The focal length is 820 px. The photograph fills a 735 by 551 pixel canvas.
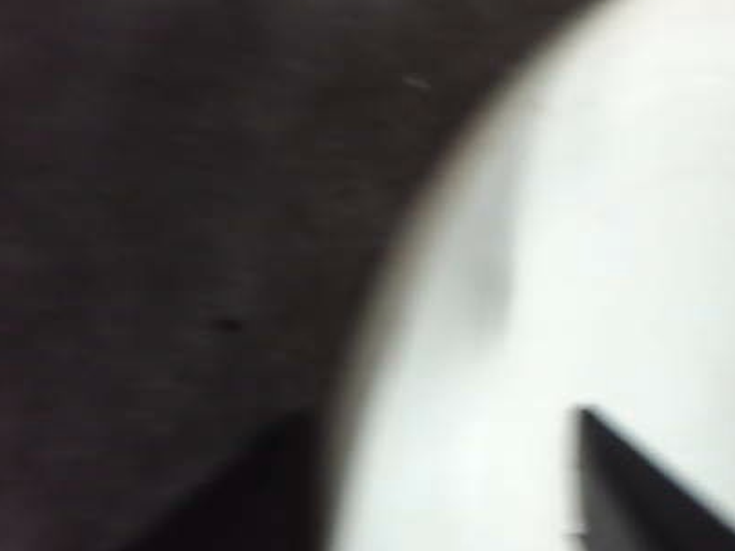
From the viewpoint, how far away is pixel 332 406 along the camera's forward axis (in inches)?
5.34

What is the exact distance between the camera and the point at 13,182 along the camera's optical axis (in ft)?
0.35

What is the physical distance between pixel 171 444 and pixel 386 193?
4.9 centimetres

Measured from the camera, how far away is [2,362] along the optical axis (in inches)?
4.39

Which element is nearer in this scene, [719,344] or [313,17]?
[313,17]

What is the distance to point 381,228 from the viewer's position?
13.2 cm

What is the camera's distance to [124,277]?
4.58 inches

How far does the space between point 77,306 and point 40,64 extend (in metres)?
0.03

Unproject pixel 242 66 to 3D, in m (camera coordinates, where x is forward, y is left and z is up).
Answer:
(0.117, 0.017, 0.030)

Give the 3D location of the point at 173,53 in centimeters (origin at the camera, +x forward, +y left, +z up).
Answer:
(11.3, 2.6, 3.0)

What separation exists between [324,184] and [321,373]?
30 mm

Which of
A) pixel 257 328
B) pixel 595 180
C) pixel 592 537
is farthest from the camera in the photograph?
pixel 595 180

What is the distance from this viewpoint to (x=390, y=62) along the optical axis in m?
0.13

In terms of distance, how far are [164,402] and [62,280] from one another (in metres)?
0.02

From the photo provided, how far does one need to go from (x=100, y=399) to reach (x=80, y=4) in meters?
0.05

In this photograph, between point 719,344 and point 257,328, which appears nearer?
point 257,328

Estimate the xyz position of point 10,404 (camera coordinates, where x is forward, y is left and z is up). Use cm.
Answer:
(11.3, 4.6, -1.7)

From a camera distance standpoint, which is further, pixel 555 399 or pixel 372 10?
pixel 555 399

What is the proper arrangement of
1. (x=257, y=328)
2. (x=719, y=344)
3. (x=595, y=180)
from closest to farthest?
(x=257, y=328) < (x=595, y=180) < (x=719, y=344)

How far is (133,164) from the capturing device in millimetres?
113

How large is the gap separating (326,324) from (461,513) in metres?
0.05

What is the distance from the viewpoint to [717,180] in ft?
0.56

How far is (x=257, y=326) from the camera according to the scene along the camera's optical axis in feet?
0.41
